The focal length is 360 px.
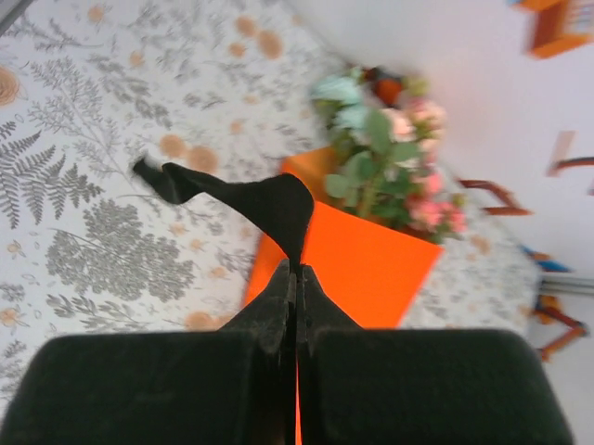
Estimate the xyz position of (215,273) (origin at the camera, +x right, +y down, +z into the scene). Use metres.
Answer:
(-0.100, 0.064, 0.466)

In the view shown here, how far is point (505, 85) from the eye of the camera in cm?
51.9

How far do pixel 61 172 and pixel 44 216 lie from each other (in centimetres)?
4.9

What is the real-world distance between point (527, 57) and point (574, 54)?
48 millimetres

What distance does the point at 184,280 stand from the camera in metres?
0.45

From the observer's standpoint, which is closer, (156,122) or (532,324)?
(156,122)

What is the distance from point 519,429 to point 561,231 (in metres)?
0.92

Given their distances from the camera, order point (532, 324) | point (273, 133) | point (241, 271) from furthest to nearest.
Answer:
point (532, 324) → point (273, 133) → point (241, 271)

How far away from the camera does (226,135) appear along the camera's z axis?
47.9 centimetres

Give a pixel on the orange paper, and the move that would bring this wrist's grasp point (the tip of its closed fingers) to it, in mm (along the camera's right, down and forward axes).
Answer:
(367, 264), offset (104, 41, 373)

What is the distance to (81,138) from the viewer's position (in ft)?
1.28

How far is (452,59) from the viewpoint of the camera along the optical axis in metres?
0.52

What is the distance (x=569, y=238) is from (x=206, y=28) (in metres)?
0.82

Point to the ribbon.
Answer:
(255, 194)

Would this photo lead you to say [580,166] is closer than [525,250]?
Yes

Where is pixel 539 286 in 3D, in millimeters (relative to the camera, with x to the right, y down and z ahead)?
(663, 169, 969)

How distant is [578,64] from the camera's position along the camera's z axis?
45.1cm

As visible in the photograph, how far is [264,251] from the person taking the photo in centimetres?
48.9

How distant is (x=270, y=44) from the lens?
20.42 inches
